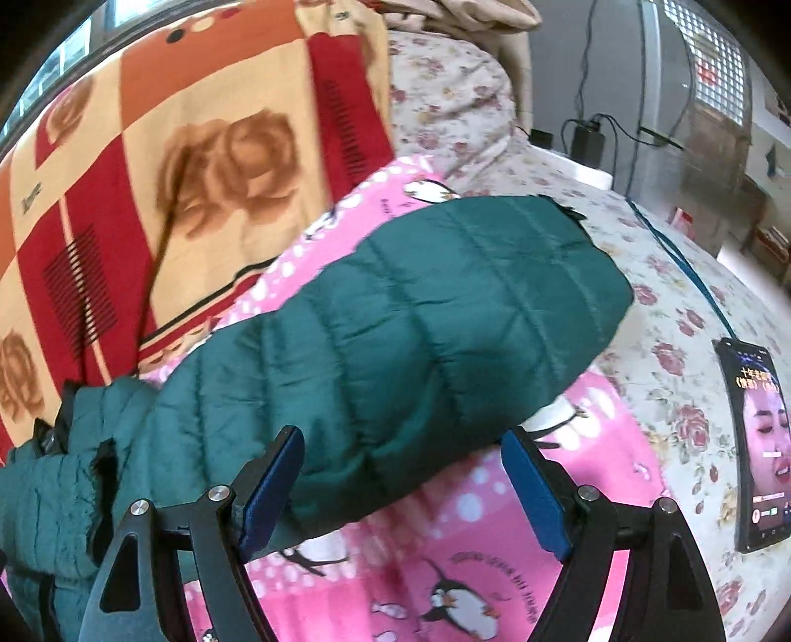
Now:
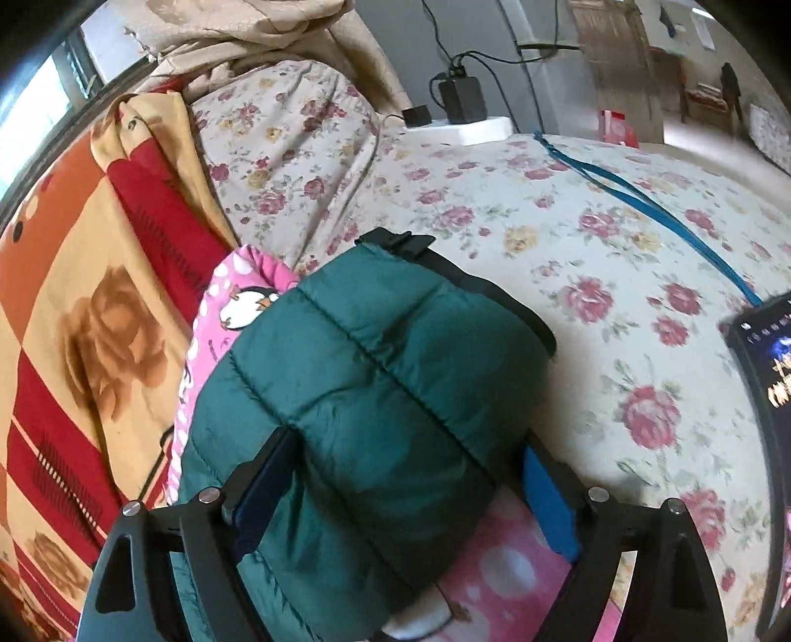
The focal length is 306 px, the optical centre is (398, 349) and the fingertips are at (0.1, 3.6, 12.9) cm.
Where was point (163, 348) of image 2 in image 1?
[291, 196]
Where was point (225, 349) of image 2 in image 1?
[404, 210]
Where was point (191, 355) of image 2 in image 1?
[347, 204]
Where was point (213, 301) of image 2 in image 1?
[394, 176]
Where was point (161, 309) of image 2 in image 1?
[312, 164]
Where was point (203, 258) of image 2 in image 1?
[373, 147]
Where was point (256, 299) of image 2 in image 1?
[440, 191]
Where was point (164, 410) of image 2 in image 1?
[259, 247]
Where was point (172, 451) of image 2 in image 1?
[259, 280]
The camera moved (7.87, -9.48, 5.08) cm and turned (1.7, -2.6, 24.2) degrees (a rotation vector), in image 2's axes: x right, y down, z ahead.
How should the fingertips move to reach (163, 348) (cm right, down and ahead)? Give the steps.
Same point in image 1: (291, 196)
Lens distortion: too large to triangulate
Estimated depth ≈ 24.0 cm
Right of the camera ≈ -23.5 cm
Down from the camera ≈ -0.1 cm
Offset = (right, down, depth) - fingertips = (-23.5, -0.1, 24.0) - (0.1, 3.6, 12.9) = (-23.6, -3.7, 11.1) cm
If I closed now, would that point be between the fingertips? no
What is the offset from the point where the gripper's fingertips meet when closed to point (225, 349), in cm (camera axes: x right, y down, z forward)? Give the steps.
Same point in image 1: (404, 210)
Lens distortion: too large to triangulate
Estimated depth ≈ 16.8 cm
Right of the camera ≈ -10.8 cm
Down from the camera ≈ 0.0 cm
Offset = (right, down, depth) - fingertips = (-10.8, 0.0, 16.8) - (0.1, 3.6, 12.9) = (-10.9, -3.6, 3.9) cm
If I closed now, would that point be between the fingertips? no
